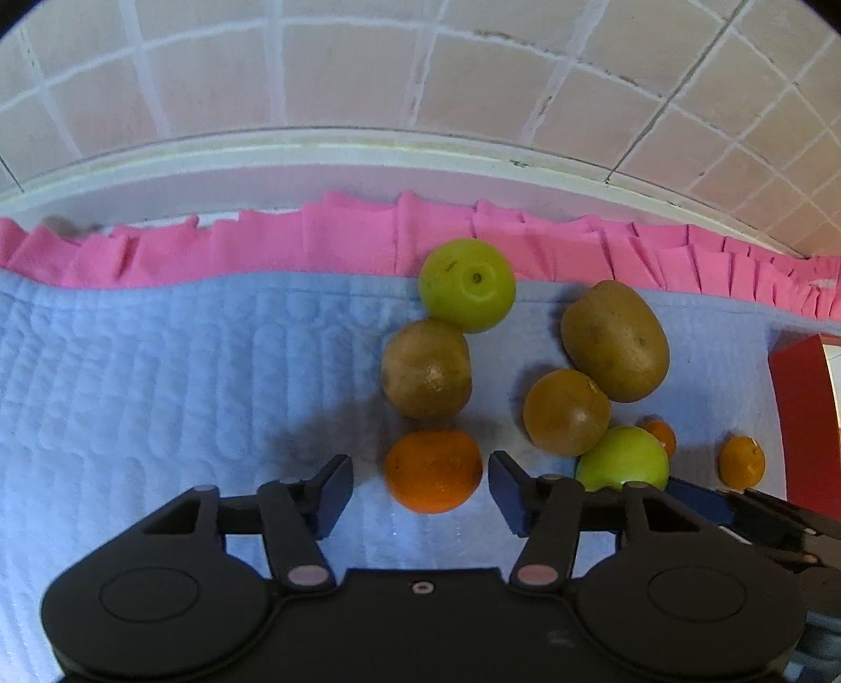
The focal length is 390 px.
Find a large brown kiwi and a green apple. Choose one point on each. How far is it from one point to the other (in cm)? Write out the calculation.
Large brown kiwi: pixel (615, 339), depth ≈ 17.6 cm
Green apple: pixel (467, 283), depth ≈ 16.4 cm
Gap in the image plane ≈ 7.9 cm
Depth gap = 17.6 − 16.4 = 1.2 cm
Distance = √(gap in the image plane² + depth gap²) = √(7.9² + 1.2²) = 8.0 cm
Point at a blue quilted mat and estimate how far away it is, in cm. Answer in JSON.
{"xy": [157, 379], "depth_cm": 14.4}
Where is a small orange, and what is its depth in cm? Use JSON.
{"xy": [741, 463], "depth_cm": 19.2}
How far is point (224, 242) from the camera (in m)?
0.178
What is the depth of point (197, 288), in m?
0.166
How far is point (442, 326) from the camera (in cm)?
16.8
